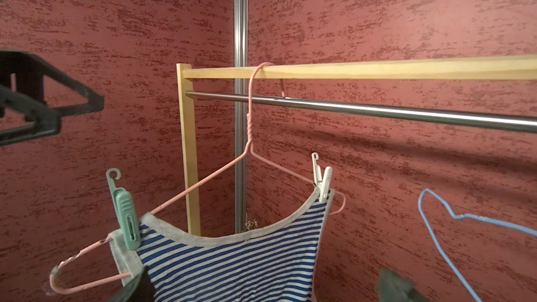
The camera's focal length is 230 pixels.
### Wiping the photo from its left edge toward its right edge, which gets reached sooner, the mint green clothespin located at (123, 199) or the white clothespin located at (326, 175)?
the mint green clothespin

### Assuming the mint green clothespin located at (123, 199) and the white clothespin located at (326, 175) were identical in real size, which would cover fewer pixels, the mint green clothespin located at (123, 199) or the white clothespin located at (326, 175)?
the white clothespin

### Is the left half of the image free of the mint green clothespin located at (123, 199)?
no

